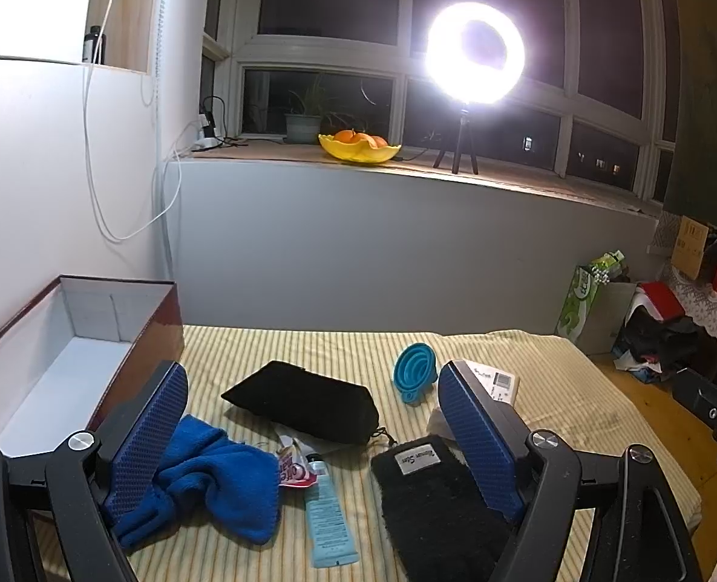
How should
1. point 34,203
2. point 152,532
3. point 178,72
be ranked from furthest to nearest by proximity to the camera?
point 178,72 → point 34,203 → point 152,532

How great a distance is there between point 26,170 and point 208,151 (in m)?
0.61

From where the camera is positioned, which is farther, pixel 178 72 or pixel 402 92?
pixel 402 92

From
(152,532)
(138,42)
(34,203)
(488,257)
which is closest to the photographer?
(152,532)

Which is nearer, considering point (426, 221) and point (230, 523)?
point (230, 523)

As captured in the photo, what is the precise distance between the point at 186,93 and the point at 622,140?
6.977 ft

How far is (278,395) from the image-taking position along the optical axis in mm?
378

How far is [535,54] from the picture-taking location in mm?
1373

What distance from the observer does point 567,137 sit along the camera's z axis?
1556mm

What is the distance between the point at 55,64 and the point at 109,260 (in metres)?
0.35

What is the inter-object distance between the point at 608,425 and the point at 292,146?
1.10 meters

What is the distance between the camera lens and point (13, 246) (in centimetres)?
28.7

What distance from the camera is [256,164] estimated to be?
0.76 metres

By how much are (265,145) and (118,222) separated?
2.132 feet

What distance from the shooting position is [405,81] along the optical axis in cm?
136.6

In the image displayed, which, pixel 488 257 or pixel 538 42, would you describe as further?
pixel 538 42

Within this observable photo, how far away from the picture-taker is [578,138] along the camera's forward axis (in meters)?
1.57

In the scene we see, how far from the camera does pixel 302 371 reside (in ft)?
1.41

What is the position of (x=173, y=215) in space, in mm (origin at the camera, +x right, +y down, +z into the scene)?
(-425, -172, 777)

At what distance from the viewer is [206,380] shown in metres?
0.42

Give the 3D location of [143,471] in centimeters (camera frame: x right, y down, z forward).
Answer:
(-5.4, 4.9, 7.7)

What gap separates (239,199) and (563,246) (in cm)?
86.9

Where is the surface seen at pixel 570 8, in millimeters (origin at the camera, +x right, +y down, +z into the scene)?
(1144, -1365, 1245)
